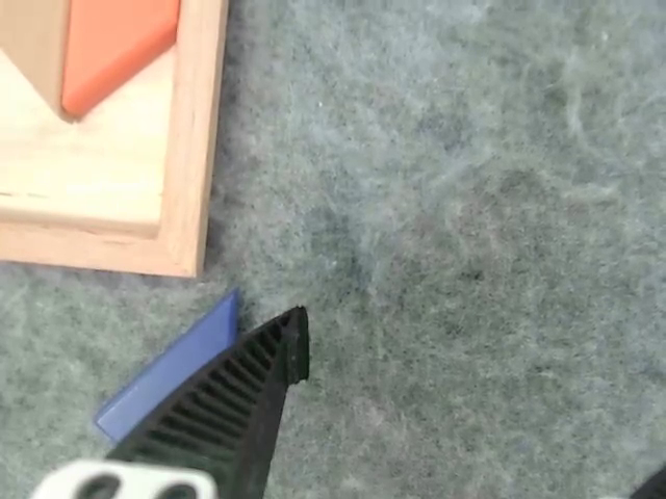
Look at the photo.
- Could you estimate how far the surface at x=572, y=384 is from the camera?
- 0.141 m
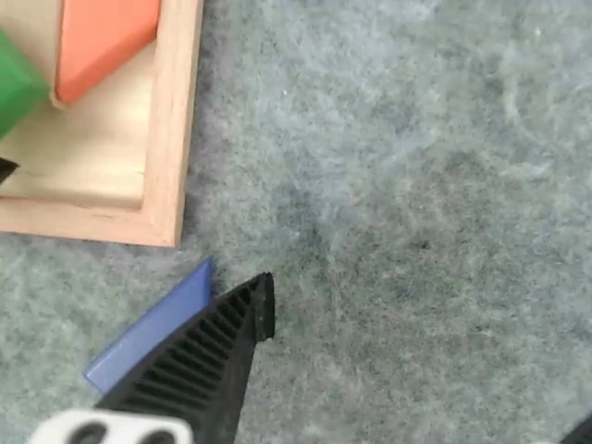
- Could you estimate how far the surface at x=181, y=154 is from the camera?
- 0.123 m
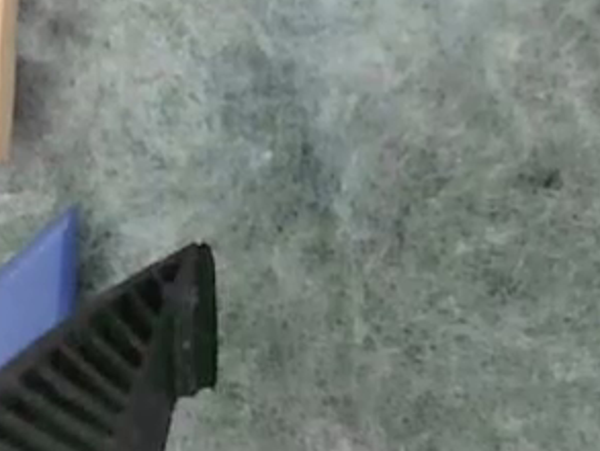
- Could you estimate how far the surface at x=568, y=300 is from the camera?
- 0.143 m
